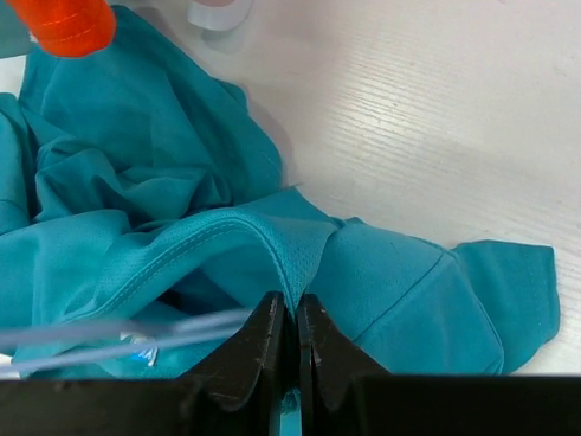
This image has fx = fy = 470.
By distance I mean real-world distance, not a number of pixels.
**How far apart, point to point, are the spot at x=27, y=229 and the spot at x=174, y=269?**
roughly 12.3 cm

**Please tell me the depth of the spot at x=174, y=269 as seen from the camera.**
roughly 17.1 cm

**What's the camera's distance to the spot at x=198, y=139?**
roughly 28.9 cm

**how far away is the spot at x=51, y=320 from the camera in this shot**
roughly 23.0 cm

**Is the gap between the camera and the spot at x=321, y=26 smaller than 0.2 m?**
no

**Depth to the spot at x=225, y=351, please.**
roughly 9.4 cm

